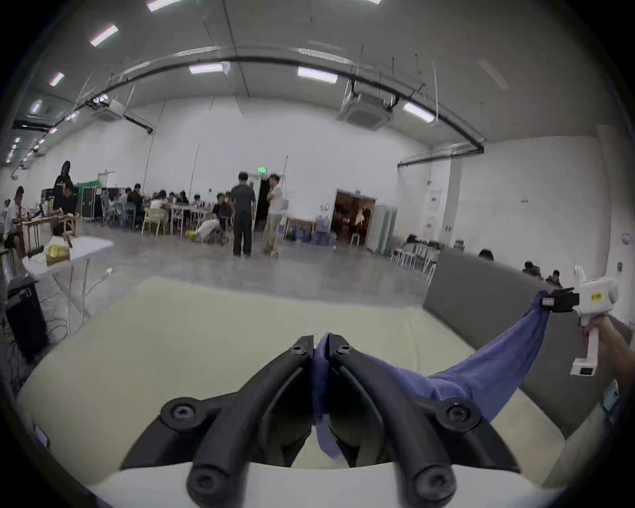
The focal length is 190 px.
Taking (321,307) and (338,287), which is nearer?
(321,307)

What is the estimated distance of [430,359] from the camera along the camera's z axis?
0.70 m

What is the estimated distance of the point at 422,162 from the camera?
214.82 inches

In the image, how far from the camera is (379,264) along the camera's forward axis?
16.700ft

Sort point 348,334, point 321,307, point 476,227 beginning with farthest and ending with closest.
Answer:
point 476,227
point 321,307
point 348,334

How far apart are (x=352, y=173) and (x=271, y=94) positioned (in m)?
4.40

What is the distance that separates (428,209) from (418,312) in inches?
298.35

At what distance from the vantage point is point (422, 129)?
5.57m

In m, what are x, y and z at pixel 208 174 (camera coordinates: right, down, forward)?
(-3.995, -2.904, 5.729)

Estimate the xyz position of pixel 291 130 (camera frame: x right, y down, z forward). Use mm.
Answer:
(-971, -4538, 5877)

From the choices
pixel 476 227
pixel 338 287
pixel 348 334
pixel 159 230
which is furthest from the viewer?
pixel 476 227

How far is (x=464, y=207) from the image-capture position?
5901mm

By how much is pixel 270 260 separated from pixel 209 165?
497.4cm

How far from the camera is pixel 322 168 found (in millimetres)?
6418

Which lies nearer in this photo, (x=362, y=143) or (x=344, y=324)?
(x=344, y=324)

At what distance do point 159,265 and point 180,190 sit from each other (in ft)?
16.74

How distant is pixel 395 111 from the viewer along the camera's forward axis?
504.7 centimetres

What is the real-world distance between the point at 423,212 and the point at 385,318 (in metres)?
8.00

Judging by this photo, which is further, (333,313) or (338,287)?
(338,287)

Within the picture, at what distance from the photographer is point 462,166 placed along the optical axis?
584.8 cm

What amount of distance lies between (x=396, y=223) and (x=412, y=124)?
4.14 meters

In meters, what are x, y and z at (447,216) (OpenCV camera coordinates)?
(5.160, -1.513, 6.277)

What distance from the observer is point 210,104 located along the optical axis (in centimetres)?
498.0
